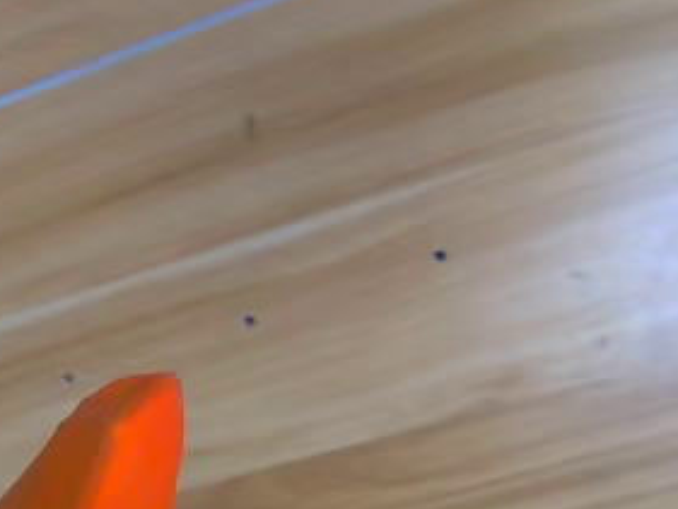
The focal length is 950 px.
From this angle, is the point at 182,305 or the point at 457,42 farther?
the point at 182,305

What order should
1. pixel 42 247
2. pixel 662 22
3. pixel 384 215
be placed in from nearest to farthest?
pixel 662 22 < pixel 384 215 < pixel 42 247

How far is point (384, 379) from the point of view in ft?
1.029

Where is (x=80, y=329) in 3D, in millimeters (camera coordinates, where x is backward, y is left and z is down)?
(-329, 87, 26)

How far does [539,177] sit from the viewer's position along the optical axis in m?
0.289

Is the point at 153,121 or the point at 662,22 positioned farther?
the point at 153,121

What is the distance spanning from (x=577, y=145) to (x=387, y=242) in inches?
2.58

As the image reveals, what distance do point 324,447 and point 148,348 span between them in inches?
2.70

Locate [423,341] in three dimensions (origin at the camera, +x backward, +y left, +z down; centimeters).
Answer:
(-30.8, -2.8, 2.9)

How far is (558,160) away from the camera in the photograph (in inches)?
11.28

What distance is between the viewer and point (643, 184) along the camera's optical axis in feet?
0.930

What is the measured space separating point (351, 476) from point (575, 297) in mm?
99

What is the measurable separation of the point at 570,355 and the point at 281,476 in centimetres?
10.9

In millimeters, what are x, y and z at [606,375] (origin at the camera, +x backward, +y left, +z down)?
(-299, -86, 39)

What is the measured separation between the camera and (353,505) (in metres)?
0.327

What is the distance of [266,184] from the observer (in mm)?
305

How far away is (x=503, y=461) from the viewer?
31.3 centimetres

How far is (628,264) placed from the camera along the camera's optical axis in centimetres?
29.0

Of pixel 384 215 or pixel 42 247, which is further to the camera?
pixel 42 247

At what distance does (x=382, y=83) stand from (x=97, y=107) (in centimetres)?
9.0

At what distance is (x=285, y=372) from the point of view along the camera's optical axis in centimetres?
31.9

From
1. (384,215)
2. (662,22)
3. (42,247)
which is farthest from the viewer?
(42,247)

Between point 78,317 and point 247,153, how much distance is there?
8.3 cm
